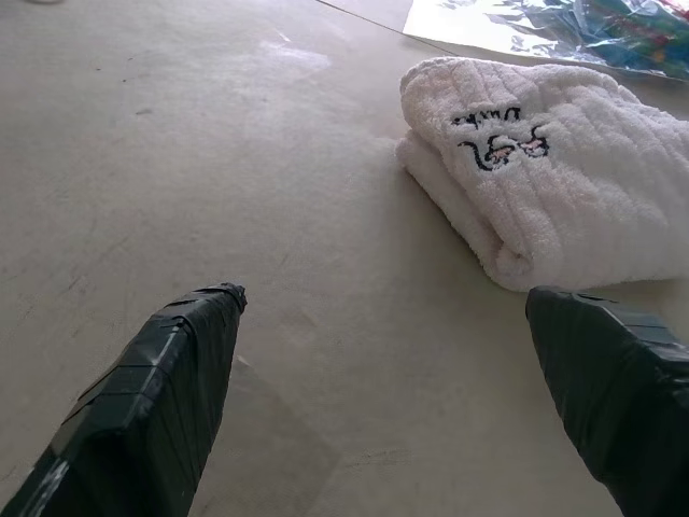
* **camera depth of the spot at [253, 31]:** 26.1 centimeters
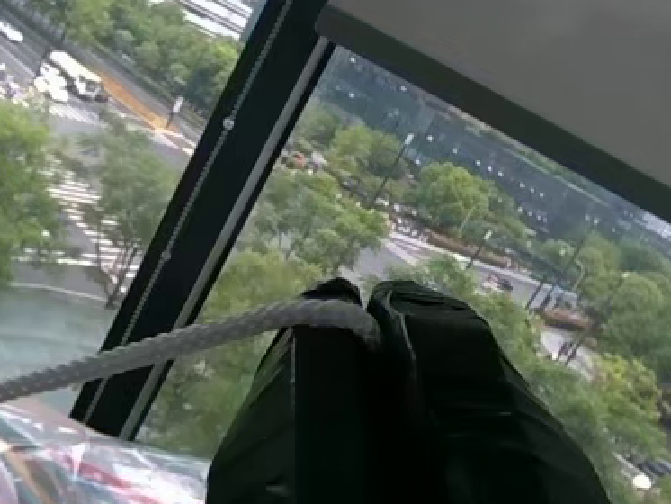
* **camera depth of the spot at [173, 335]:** 10.7 centimeters
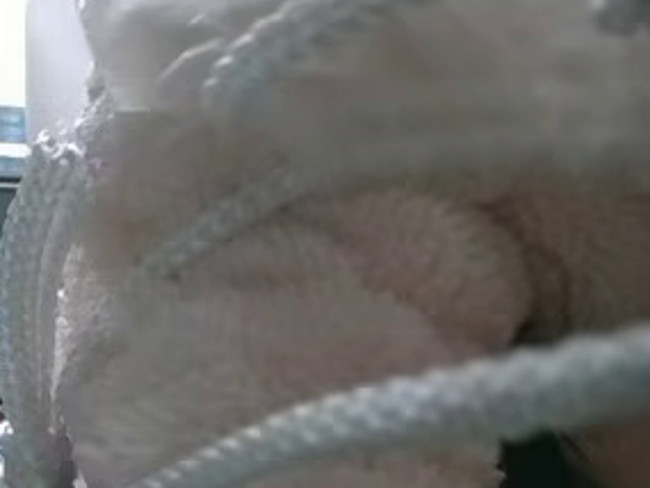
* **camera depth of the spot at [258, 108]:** 6.8 centimeters
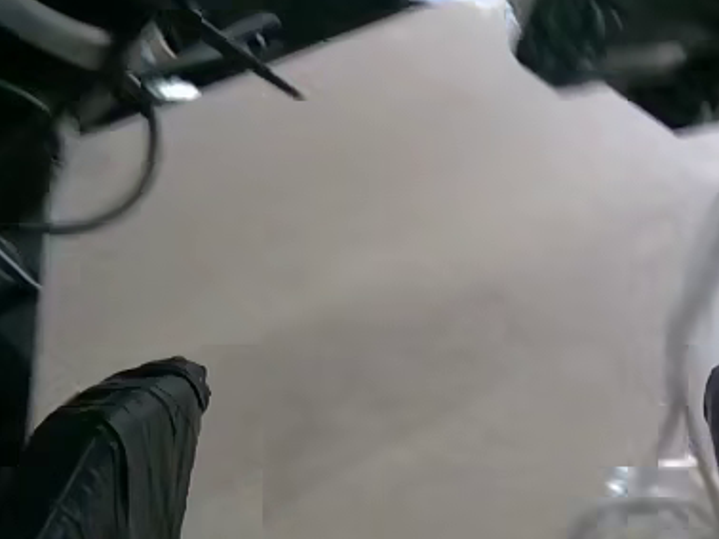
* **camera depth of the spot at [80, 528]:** 6.2 centimeters
